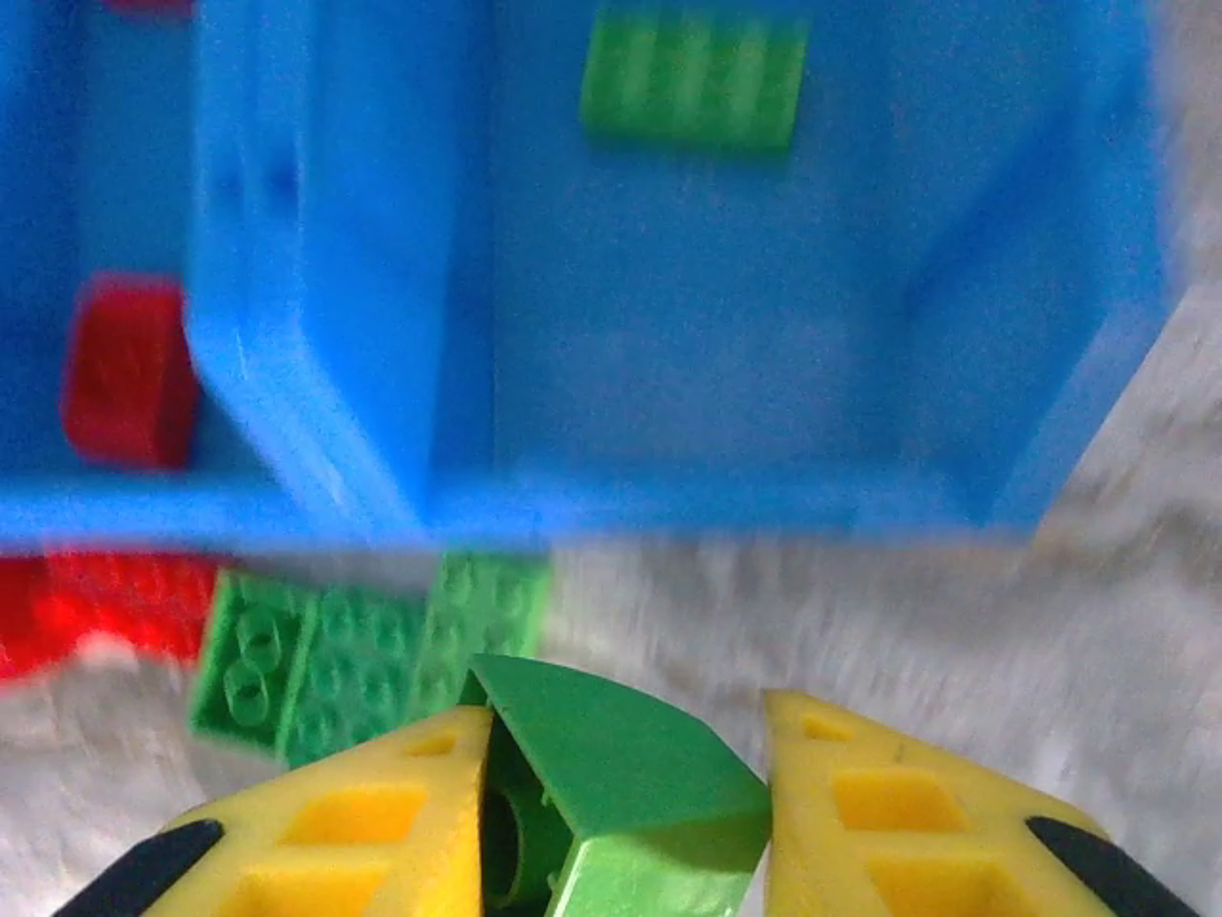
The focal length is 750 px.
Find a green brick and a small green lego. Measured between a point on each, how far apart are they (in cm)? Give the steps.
Green brick: pixel (260, 629), depth ≈ 22.5 cm
Small green lego: pixel (367, 635), depth ≈ 21.9 cm
Gap across the image ≈ 3.5 cm
Depth gap = 22.5 - 21.9 = 0.6 cm
Straight-line distance = sqrt(gap across the image^2 + depth gap^2) = sqrt(3.5^2 + 0.6^2) = 3.6 cm
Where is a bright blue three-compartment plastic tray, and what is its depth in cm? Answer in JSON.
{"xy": [478, 323], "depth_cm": 22.3}
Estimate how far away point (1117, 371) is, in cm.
12.2
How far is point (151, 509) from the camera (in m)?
0.19
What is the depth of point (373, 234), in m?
0.16
